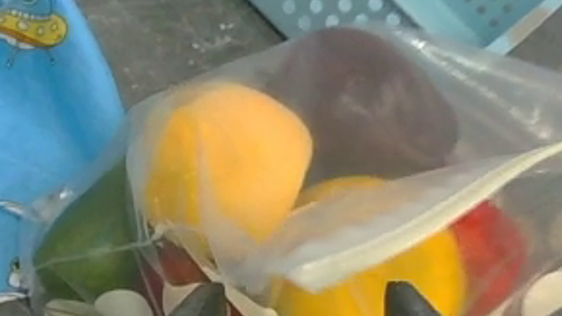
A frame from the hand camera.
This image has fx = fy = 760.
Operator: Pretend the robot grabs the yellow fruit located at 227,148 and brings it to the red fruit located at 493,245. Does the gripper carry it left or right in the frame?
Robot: right
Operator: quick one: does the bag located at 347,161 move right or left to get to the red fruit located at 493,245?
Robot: right
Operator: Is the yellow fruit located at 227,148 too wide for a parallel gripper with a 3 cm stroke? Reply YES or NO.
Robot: YES
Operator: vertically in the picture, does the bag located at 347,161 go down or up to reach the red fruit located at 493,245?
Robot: down
